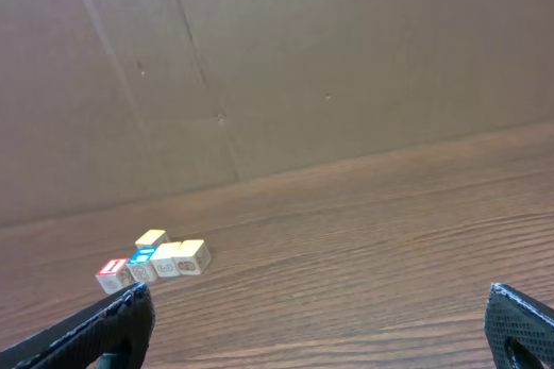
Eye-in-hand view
* **the white block at pixel (163,256) left-right relation to gripper:** Left.
* **the whitish block at pixel (113,277) left-right relation to gripper:** Left.
* **end effector to the white block at pixel (163,256) axial:** 265 millimetres.
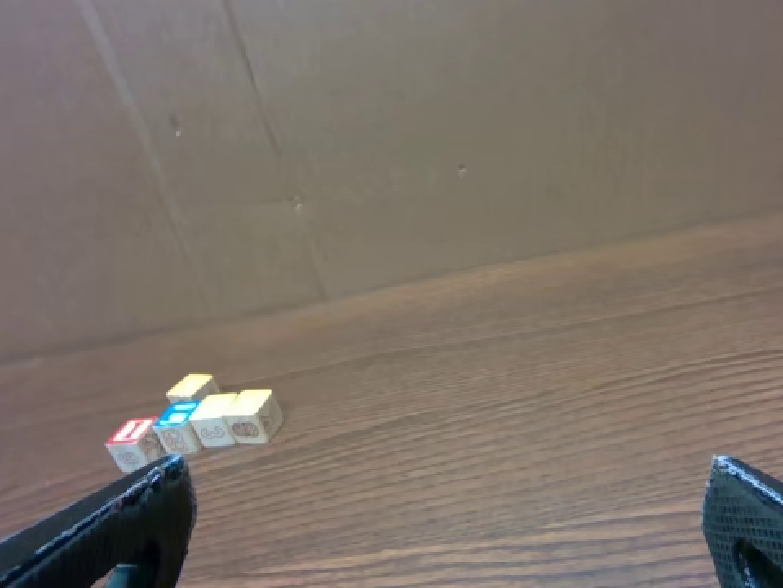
* **the whitish block at pixel (132,446) left-right relation to gripper:** Left.
* **the white block at pixel (209,415) left-right relation to gripper:** Left.
* **end effector to the whitish block at pixel (132,446) axial:** 248 millimetres.
